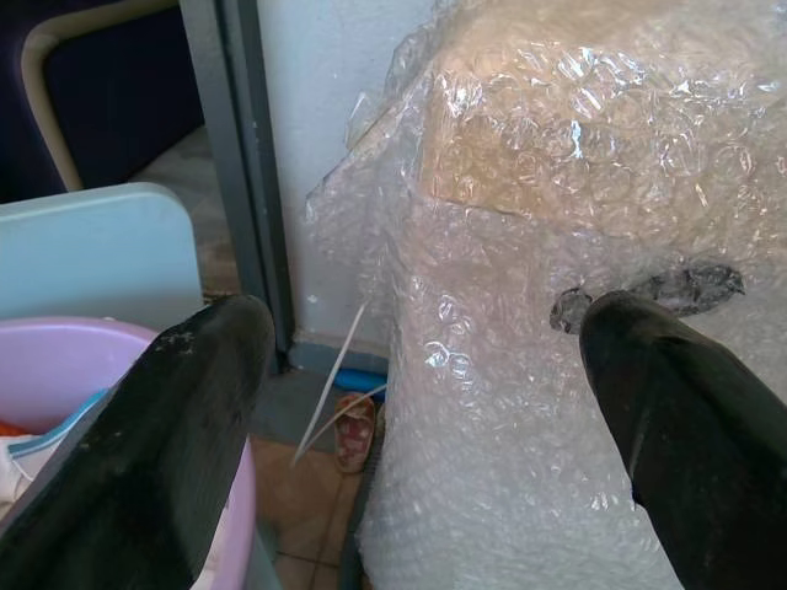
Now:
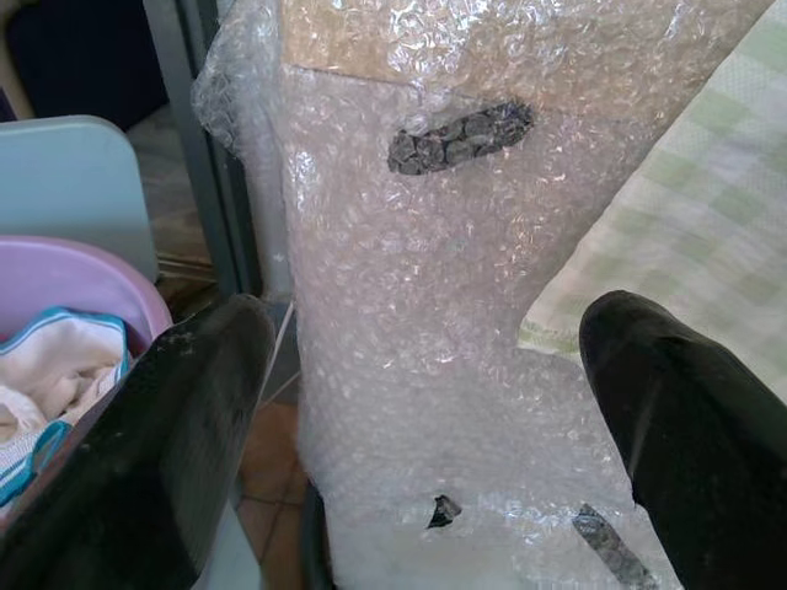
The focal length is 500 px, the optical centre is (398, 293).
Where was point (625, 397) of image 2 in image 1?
on the gripper
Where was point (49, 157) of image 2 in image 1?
[103, 230]
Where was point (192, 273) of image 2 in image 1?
hidden
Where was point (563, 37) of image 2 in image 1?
out of view
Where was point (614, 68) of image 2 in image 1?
out of view
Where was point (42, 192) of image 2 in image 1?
[94, 265]
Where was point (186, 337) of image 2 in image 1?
on the gripper
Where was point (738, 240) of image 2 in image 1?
out of view
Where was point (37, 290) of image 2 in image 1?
[88, 374]
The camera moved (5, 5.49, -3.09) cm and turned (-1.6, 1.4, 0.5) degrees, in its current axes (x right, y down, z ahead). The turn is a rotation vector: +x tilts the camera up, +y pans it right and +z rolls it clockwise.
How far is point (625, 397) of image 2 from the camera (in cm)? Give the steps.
Same point in image 1: it moves with the camera, so can't triangulate
Depth ≈ 8.4 cm
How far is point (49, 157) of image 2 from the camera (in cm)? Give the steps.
Same point in image 1: (103, 230)
Lens distortion: small
Without the rotation = (103, 230) rotated by (1.6, -1.4, -0.5) degrees = (84, 217)
Disparity in y = 217 − 157 = 60 px
Pixels from centre = 217 − 293 = -76 px
Depth = (focal length × move down − pixels from centre × move ahead) / disparity = (500 × 5.49 − (-76) × (-3.09)) / 60 = (2745 − 234.84) / 60 = 2510.16 / 60 = 41.8 cm
